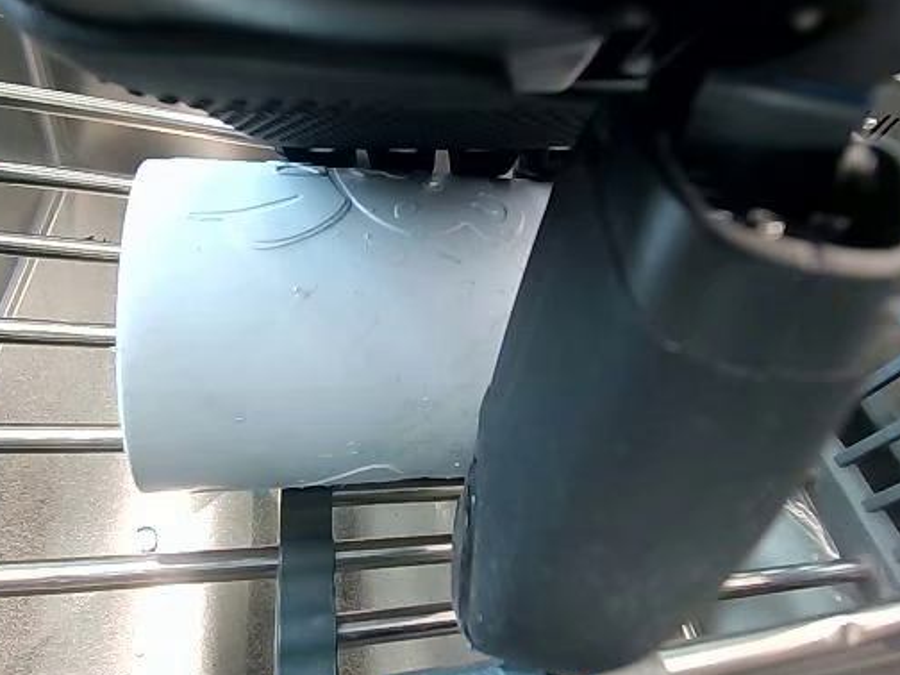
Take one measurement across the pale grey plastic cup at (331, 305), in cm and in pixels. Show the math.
Real span: about 5.5 cm
Opposite edges: (328, 483), (334, 170)
Span in pixels = sqrt((334 - 328)^2 + (483 - 170)^2) = 313 px
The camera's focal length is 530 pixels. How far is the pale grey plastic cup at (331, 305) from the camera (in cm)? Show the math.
Depth = focal length * real span / span in pixels = 530 * 5.5 / 313 = 9.3 cm
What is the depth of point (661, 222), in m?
0.040
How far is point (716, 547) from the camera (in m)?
0.056
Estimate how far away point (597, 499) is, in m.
0.052
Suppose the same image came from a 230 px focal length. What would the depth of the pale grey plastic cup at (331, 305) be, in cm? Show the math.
Depth = focal length * real span / span in pixels = 230 * 5.5 / 313 = 4.0 cm
